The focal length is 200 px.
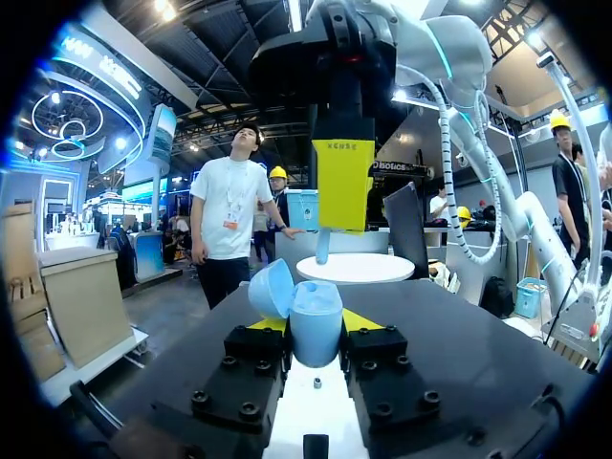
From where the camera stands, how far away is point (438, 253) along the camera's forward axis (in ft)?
7.37

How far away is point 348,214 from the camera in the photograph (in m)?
0.09

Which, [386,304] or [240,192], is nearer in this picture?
[386,304]

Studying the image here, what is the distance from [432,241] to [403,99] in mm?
2437

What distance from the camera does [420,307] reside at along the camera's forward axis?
0.43 meters

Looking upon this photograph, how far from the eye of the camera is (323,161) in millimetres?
81

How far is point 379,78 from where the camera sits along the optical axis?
8.9 cm

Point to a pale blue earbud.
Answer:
(322, 245)

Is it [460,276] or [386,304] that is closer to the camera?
[386,304]

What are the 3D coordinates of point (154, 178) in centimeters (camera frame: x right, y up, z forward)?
(-288.7, 100.2, 266.0)

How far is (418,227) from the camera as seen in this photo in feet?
2.95

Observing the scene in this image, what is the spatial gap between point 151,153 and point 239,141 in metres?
2.39

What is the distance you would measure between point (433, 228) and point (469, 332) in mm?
2527

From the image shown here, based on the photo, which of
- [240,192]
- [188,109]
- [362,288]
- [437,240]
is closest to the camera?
[362,288]

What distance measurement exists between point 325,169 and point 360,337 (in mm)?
75

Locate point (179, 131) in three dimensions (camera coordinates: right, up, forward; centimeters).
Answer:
(-457.1, 345.3, 497.7)

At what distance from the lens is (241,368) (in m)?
0.06

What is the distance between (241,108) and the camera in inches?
199.09
